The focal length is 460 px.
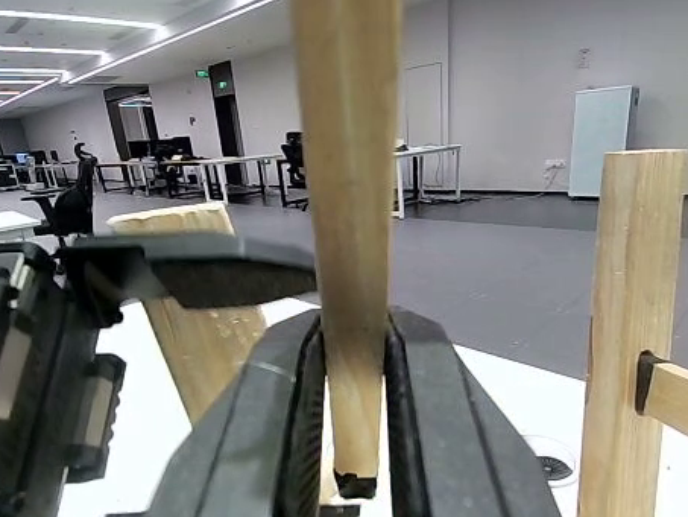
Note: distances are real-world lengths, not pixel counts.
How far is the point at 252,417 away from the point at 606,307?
8.11 inches

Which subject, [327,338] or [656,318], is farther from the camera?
[656,318]

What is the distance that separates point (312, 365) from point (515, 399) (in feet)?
1.318

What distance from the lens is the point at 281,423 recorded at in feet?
0.205

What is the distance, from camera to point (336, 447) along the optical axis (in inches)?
4.39

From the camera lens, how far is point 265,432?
0.201 ft

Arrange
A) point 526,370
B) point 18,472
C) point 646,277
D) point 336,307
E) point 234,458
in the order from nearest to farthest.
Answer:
point 234,458 < point 336,307 < point 18,472 < point 646,277 < point 526,370

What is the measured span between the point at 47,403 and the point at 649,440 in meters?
0.253

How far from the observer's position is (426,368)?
0.073 meters

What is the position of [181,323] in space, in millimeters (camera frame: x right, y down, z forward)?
(-55, 22, 156)

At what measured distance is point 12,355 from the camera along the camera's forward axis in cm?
11.0

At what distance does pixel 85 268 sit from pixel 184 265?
3.4cm

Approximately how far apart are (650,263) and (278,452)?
214 millimetres

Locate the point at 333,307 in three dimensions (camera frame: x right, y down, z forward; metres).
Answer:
(-0.002, 0.009, 0.084)

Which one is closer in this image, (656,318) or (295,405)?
(295,405)

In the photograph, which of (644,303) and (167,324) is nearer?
(167,324)

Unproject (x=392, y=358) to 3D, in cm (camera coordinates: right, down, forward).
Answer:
(0.9, 1.8, 8.1)

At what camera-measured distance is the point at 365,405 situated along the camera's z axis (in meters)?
0.098

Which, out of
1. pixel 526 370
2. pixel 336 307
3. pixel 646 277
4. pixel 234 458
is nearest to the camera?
pixel 234 458

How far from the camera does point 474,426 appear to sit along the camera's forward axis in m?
0.062

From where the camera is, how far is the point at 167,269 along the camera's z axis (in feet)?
0.415

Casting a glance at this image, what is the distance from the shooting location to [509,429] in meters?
0.062

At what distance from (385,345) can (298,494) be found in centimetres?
3.4
